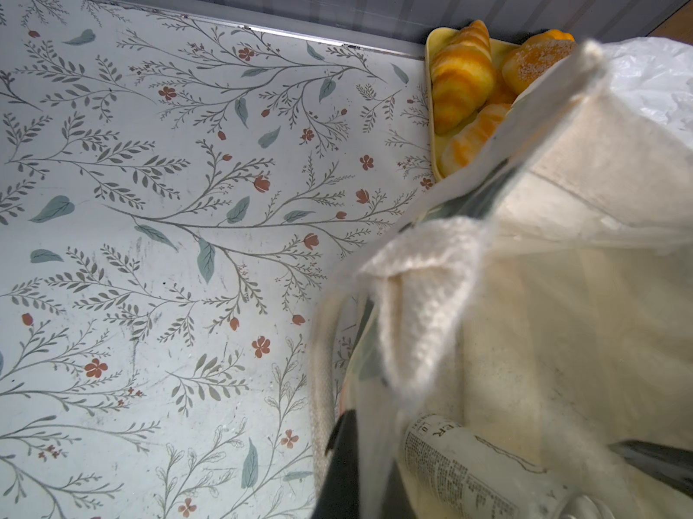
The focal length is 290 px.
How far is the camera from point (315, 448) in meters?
0.258

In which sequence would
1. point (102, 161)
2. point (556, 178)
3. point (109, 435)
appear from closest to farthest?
point (556, 178), point (109, 435), point (102, 161)

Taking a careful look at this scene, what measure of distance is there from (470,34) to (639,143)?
347 mm

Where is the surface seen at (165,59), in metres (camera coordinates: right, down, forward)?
(-0.187, -0.195, 0.312)

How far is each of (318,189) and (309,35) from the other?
0.622 feet

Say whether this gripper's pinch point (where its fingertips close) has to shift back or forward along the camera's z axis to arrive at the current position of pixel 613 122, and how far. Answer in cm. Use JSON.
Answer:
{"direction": "back", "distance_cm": 2.2}

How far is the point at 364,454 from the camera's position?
0.238ft

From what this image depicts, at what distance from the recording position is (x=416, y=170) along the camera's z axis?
339mm

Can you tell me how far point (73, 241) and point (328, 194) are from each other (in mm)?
227

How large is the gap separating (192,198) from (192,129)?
0.070 metres

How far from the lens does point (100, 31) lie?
0.305 m

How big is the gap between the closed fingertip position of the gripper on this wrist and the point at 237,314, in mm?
207

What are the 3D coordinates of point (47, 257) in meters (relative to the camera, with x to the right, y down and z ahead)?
(-0.250, -0.001, 0.256)

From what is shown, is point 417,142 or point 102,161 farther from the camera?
point 417,142

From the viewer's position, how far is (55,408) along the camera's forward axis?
0.237 meters

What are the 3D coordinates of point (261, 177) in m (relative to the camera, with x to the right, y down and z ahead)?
(-0.086, -0.079, 0.304)

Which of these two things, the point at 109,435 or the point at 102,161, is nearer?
the point at 109,435

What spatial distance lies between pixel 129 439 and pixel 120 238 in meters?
0.157

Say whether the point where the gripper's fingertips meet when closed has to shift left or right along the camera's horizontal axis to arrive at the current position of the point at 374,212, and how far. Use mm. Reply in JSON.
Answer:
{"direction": "right", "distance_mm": 28}

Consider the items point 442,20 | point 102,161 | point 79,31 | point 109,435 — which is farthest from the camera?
point 442,20

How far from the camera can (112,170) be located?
0.280m

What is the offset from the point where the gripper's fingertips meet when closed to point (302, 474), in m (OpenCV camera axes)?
(-0.041, 0.124, 0.161)

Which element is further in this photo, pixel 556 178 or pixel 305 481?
pixel 305 481

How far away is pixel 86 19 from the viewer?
12.02 inches

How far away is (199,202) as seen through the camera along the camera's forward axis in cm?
28.8

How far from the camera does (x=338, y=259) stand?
300mm

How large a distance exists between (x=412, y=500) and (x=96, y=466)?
0.795 ft
